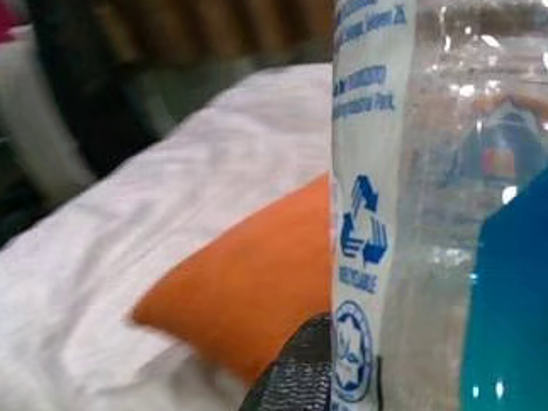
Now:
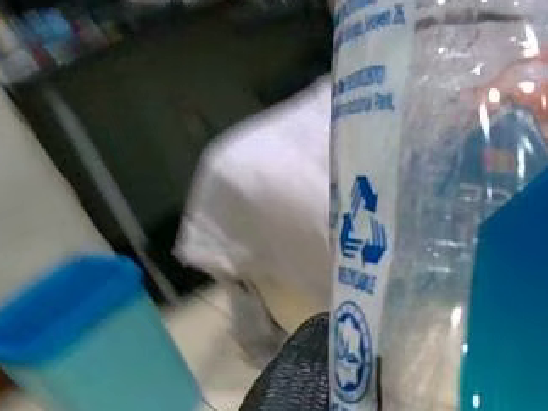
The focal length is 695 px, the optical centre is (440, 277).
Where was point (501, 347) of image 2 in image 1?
moved
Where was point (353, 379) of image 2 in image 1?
moved
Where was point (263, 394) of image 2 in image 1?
on the gripper
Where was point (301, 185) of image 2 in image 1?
out of view
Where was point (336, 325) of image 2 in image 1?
on the gripper
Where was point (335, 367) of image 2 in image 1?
on the gripper
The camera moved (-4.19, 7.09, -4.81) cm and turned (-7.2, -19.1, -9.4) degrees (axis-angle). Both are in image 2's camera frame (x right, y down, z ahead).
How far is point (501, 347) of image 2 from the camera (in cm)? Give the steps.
Match in image 1: it moved, so can't triangulate
Depth ≈ 6.0 cm
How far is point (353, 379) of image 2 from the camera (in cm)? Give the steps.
Match in image 1: it moved, so can't triangulate
Depth ≈ 6.5 cm
